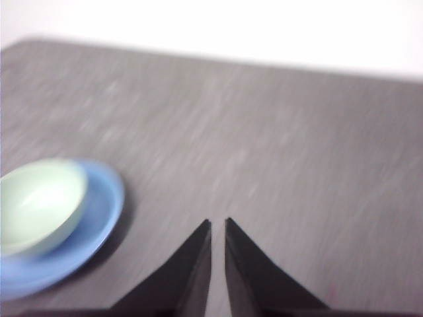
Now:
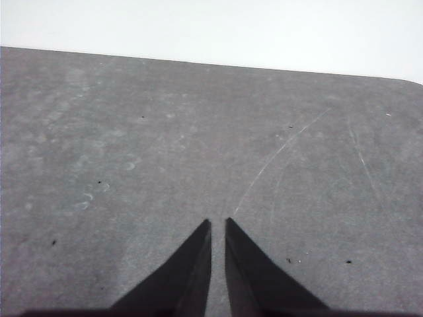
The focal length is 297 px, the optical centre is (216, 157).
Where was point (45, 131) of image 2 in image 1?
[192, 146]
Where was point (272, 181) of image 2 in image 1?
[368, 221]
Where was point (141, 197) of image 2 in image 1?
[259, 217]
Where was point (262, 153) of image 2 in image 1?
[363, 188]
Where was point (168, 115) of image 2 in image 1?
[282, 137]
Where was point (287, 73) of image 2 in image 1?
[410, 85]
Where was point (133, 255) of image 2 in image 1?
hidden
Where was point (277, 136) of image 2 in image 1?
[382, 170]
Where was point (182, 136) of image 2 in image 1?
[293, 161]
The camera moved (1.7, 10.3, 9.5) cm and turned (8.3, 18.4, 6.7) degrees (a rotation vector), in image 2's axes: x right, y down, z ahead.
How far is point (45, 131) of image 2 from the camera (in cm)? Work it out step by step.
In image 1: (192, 146)
Lens distortion: small
Corrected for the turn = (192, 146) rotated by (-8.3, -18.4, -6.7) degrees = (91, 199)
Disparity in y = 199 - 131 = 68 px
Pixels from centre = 199 - 157 = 42 px
Depth = (focal length × move down - pixels from centre × move ahead) / disparity = (297 × 10.3 - 42 × 9.5) / 68 = (3059.1 - 399) / 68 = 2660.1 / 68 = 39.1 cm
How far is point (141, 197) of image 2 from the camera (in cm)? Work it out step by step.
In image 1: (259, 217)
Lens distortion: small
Corrected for the turn = (259, 217) rotated by (-8.3, -18.4, -6.7) degrees = (172, 264)
Disparity in y = 264 - 197 = 67 px
Pixels from centre = 264 - 157 = 107 px
Depth = (focal length × move down - pixels from centre × move ahead) / disparity = (297 × 10.3 - 107 × 9.5) / 67 = (3059.1 - 1016.5) / 67 = 2042.6 / 67 = 30.5 cm
